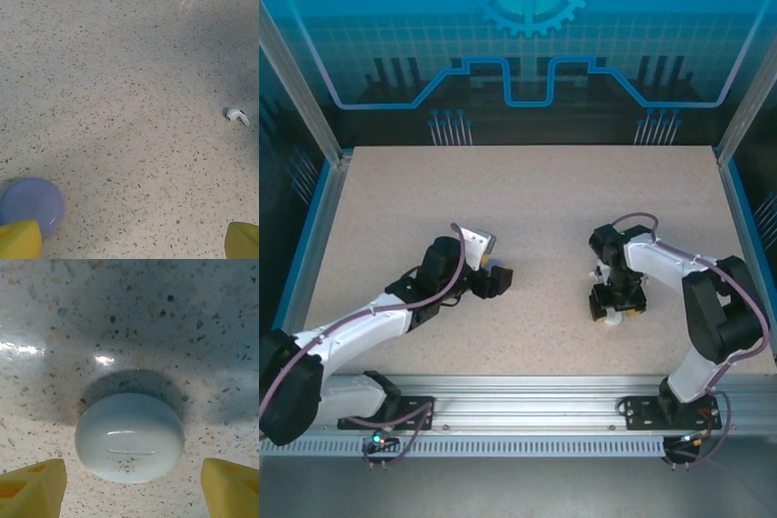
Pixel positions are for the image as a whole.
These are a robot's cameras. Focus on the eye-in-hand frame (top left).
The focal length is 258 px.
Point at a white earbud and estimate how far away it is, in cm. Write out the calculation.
Position in the image: (238, 114)
Edges: (226, 112), (247, 119)
Size in pixels = sqrt((247 - 226)^2 + (119 - 112)^2) = 22 px
Real size ≈ 2.8 cm
Depth = focal length * real size / size in pixels = 258 * 2.8 / 22 = 32.8 cm
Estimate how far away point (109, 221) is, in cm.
22.2
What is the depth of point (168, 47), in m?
0.352
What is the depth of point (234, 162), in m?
0.285
